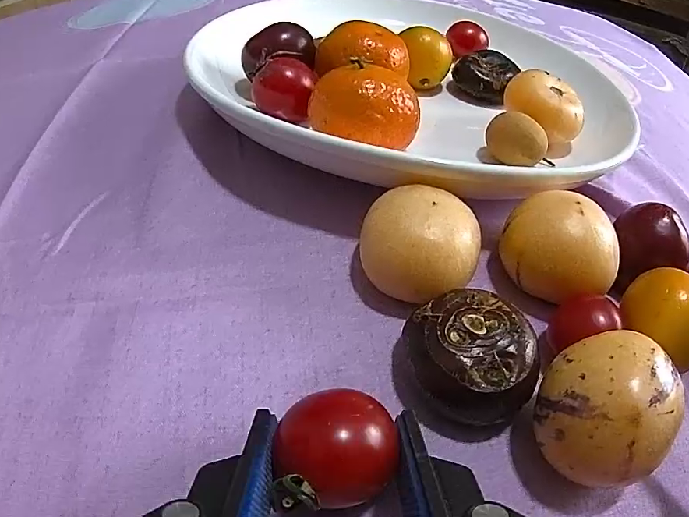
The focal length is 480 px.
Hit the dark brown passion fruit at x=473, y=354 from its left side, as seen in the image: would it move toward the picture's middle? no
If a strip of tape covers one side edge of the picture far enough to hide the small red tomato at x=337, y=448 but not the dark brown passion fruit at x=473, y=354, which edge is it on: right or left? left
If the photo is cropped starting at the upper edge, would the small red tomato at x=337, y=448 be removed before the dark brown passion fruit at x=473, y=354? no
